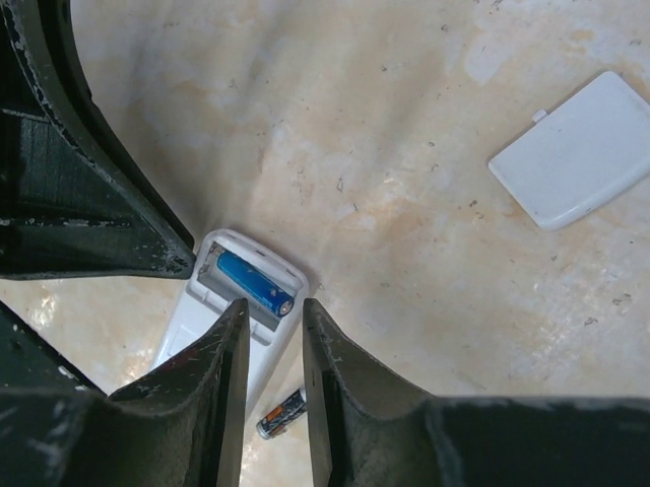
* **line length the surface at [15, 195] to the surface at [492, 193]:** 7 in
* **depth difference (the surface at [190, 37] farther than the surface at [623, 52]):** 2 in
* **the surface at [15, 195] z-depth:** 6 in
* **closer: the surface at [310, 41] or the surface at [17, 206]:** The surface at [17, 206]
* **distance from camera to the surface at [492, 193]:** 7 in
* **depth to the surface at [264, 28]:** 8 in
